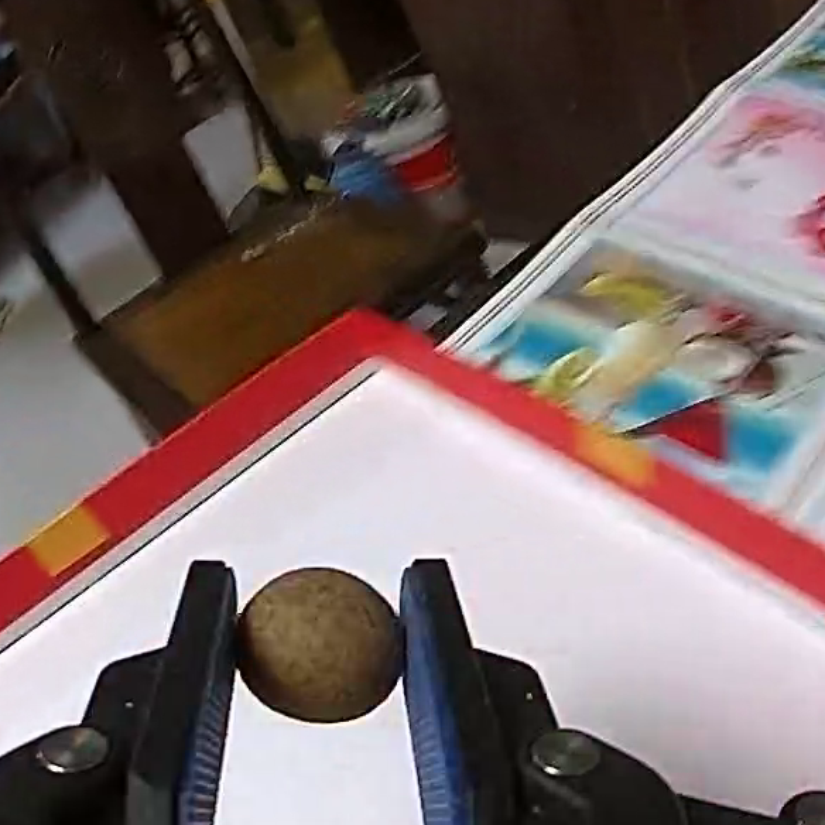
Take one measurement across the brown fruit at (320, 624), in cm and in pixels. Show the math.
True size ≈ 2.0 cm
Edges: (320, 568), (320, 721)
Apparent size = 721 - 568 = 153 px
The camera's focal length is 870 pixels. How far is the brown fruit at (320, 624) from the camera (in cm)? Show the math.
Distance from the camera = focal length · true size / apparent size = 870 · 2.0 / 153 = 11.4 cm
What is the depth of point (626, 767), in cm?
7.3
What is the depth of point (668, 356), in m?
0.286
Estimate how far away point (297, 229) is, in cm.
115.8
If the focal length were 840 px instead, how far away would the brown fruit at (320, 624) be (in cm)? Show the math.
Distance from the camera = focal length · true size / apparent size = 840 · 2.0 / 153 = 11.0 cm
